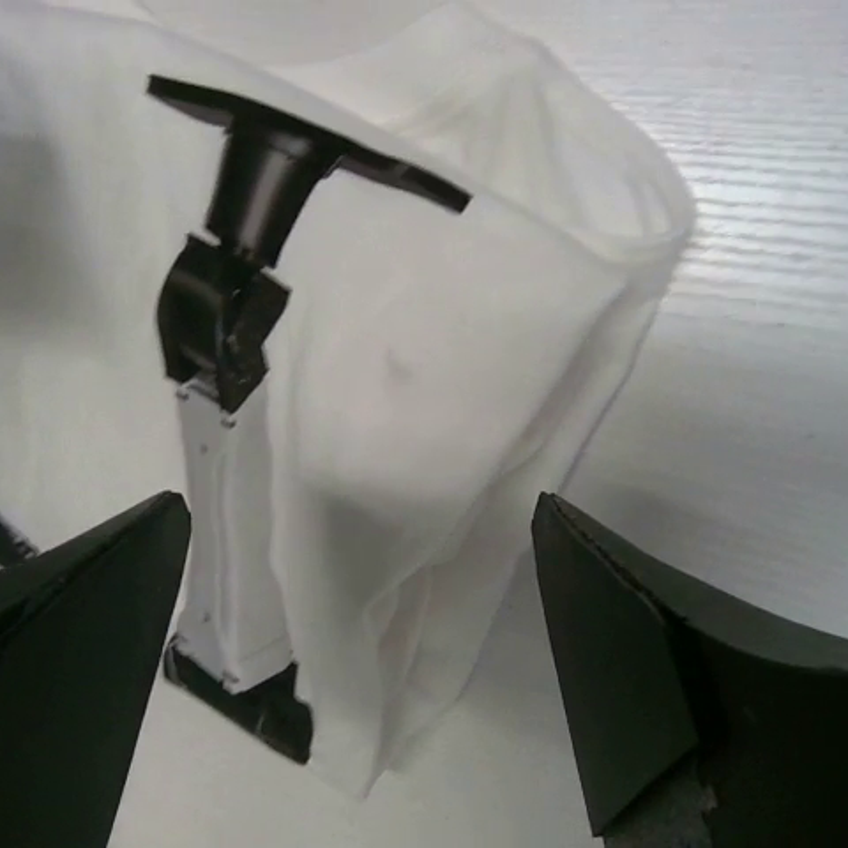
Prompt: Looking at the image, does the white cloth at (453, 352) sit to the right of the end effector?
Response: yes

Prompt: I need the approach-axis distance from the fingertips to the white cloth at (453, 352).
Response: Estimated 6.5 cm.

